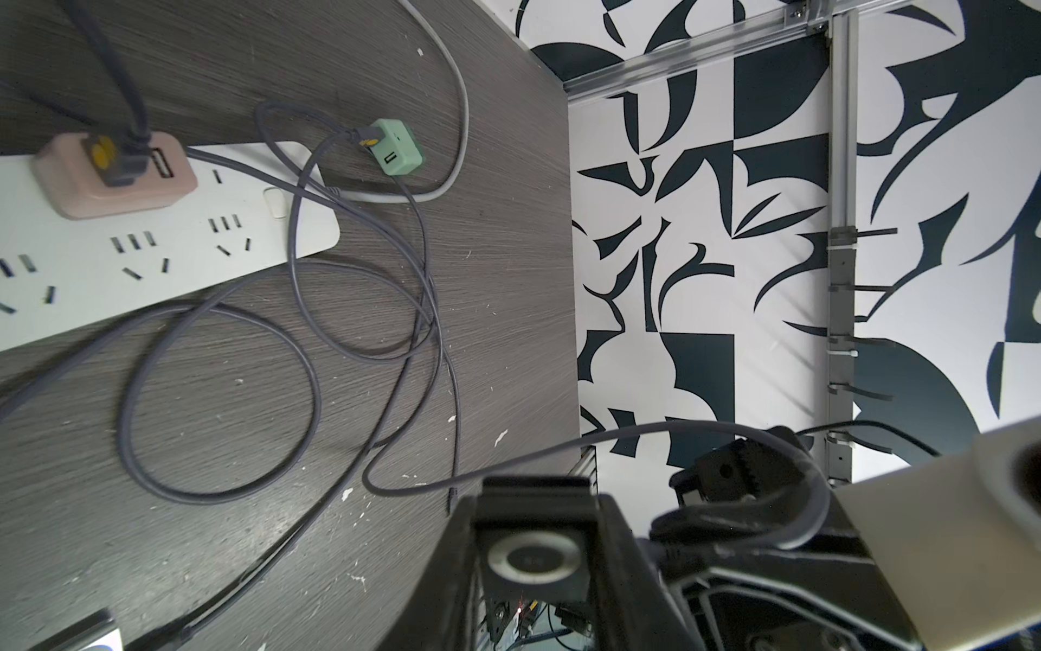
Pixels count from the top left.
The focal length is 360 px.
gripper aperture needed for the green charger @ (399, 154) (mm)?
42 millimetres
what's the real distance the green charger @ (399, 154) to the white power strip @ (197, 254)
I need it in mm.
173 millimetres
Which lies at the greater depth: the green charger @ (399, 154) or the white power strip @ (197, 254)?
the green charger
